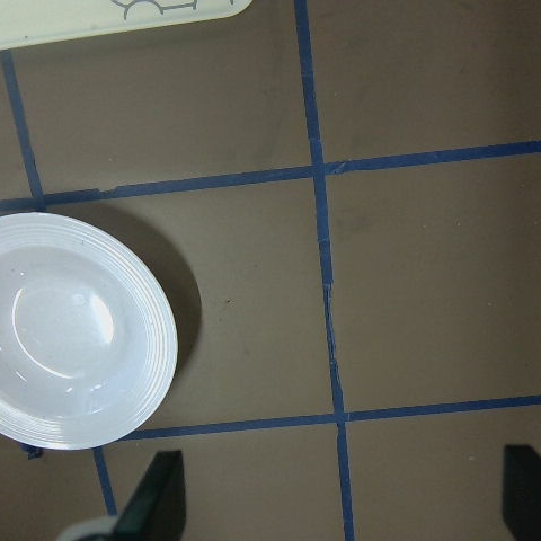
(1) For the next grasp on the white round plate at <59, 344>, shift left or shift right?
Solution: left
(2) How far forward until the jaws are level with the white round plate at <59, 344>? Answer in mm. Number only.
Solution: 325
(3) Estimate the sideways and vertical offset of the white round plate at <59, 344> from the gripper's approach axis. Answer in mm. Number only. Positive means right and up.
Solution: (-239, -41)
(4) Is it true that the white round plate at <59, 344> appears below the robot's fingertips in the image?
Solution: no
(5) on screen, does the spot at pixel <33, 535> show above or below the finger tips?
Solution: below
